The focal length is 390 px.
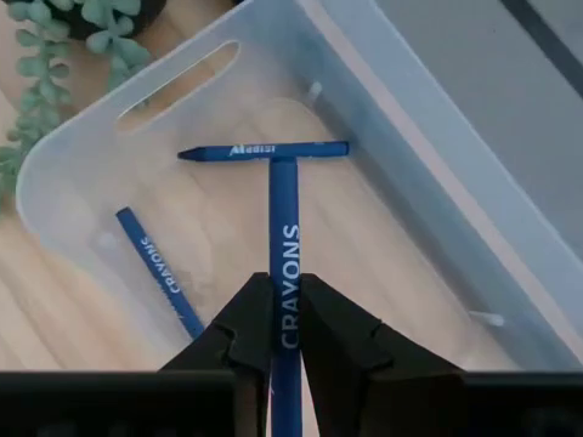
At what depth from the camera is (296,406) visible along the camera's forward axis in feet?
0.318

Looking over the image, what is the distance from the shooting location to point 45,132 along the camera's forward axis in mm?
186

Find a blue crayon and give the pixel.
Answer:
(284, 231)

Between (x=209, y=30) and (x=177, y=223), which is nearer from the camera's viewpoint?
(x=209, y=30)

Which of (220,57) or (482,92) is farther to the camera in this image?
(482,92)

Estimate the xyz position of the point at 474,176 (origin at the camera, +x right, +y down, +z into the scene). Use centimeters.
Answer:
(6.9, -1.6, 15.7)

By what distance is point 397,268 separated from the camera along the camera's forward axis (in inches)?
8.54

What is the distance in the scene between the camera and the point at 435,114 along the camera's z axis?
0.500 ft

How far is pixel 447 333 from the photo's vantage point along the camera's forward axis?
0.715 ft

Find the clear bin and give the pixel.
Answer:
(375, 135)

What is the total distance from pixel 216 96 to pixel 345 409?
17.8 centimetres

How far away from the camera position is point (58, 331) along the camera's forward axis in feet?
0.605

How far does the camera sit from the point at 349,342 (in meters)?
0.070

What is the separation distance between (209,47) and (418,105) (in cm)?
8.1

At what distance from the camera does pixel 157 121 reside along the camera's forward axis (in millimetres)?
204

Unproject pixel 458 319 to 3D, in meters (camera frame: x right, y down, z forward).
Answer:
(0.088, 0.054, 0.220)

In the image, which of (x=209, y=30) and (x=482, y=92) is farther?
(x=482, y=92)

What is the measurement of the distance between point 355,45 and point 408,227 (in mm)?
102

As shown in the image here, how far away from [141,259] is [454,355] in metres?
0.173
